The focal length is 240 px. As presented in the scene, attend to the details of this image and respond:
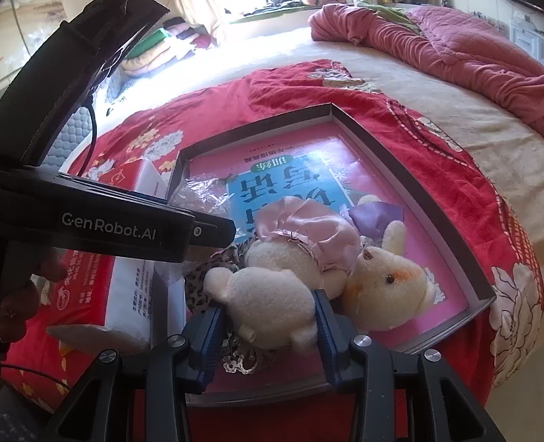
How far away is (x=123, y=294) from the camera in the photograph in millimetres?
125

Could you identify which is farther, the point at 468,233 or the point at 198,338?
the point at 468,233

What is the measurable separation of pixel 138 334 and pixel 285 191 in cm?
18.2

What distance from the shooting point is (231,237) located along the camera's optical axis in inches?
5.92

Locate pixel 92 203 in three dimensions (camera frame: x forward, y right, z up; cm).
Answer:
(5.6, -5.3, 0.6)

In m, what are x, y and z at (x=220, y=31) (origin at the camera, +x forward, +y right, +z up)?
(1.823, -0.512, 1.931)

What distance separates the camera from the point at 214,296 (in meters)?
0.101

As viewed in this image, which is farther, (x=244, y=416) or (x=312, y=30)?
(x=312, y=30)

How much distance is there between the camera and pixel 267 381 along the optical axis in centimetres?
12.5

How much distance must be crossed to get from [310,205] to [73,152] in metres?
1.121

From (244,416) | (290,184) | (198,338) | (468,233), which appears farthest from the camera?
(290,184)

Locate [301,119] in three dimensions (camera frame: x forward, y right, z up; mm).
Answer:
(304, 40, 138)

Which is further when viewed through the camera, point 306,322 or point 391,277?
point 391,277

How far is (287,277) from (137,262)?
4.45 inches

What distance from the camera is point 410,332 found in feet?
0.401

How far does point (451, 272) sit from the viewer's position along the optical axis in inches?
5.47

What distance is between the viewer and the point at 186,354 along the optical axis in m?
0.069

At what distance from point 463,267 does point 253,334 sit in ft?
0.481

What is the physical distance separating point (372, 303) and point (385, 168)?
14.8 centimetres

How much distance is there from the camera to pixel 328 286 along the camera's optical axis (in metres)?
0.122

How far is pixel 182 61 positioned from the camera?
139.2 centimetres

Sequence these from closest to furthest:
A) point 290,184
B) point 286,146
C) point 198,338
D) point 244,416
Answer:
point 198,338
point 244,416
point 290,184
point 286,146

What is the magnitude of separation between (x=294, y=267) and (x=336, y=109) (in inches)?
9.77
